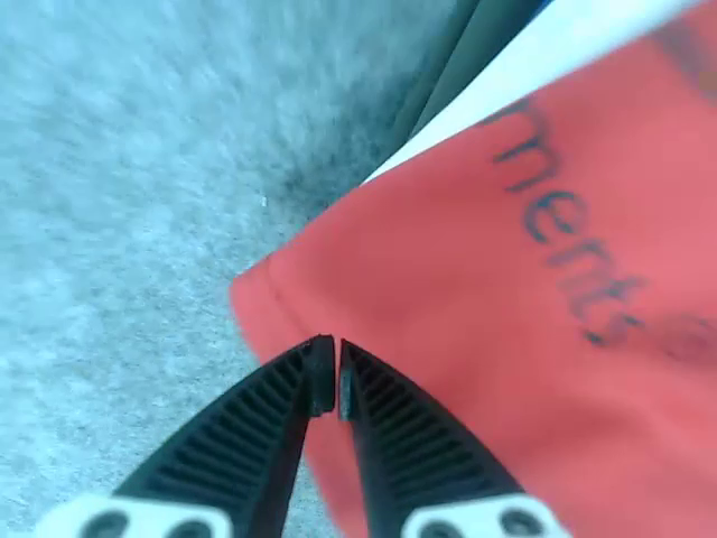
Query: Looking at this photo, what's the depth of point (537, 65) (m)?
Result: Around 0.12 metres.
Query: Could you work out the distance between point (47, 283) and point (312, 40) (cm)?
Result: Around 13 centimetres.
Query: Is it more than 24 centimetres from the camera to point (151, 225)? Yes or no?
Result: No
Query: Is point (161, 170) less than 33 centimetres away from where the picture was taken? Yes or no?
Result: Yes
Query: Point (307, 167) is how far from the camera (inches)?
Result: Approximately 6 inches.
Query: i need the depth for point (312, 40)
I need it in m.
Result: Point (312, 40) sits about 0.14 metres away.
